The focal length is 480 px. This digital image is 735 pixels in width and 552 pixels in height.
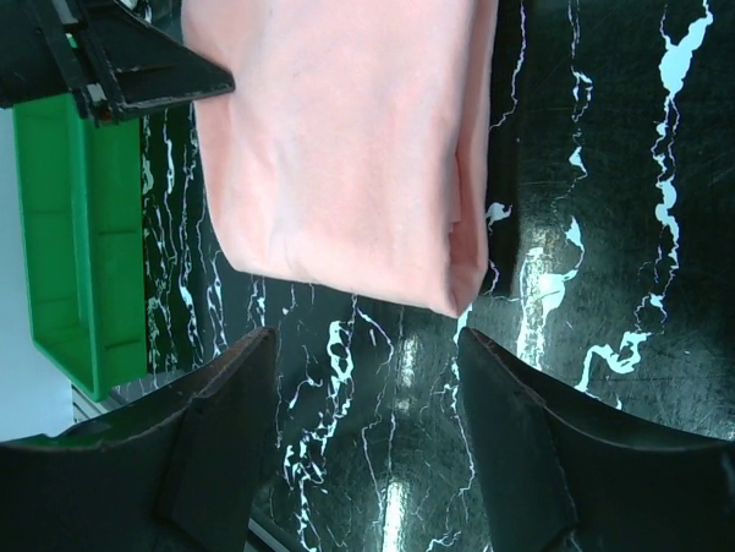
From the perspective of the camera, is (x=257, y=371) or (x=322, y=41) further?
(x=322, y=41)

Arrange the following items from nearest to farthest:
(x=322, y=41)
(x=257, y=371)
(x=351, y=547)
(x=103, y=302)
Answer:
(x=257, y=371)
(x=322, y=41)
(x=351, y=547)
(x=103, y=302)

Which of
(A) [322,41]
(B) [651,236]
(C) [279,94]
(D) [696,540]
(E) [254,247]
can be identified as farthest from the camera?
(E) [254,247]

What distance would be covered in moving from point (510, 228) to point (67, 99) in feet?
2.12

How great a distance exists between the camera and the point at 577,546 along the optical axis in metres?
0.07

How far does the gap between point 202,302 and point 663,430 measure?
43.7 cm

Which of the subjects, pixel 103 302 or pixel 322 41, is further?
pixel 103 302

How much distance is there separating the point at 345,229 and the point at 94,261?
0.33 meters

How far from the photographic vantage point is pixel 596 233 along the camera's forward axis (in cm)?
21.6

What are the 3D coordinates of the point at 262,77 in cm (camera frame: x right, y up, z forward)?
(-6.9, 13.0, 31.4)

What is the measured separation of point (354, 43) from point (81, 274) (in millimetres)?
588

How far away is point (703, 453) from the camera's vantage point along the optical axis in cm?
4.3

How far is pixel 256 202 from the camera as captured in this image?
33.2 centimetres

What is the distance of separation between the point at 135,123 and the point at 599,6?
45.7 cm

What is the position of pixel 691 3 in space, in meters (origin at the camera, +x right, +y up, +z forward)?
(0.126, 0.106, 0.184)

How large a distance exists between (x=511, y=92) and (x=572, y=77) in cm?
3.0

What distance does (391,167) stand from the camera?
0.27 m

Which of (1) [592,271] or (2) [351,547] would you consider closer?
(1) [592,271]

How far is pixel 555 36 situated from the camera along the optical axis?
0.22m

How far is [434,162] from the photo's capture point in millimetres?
228

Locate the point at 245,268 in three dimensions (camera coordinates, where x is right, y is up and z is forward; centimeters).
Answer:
(-8.8, 0.5, 34.6)

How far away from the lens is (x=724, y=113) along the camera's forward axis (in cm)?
18.0

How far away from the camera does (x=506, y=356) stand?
0.389ft
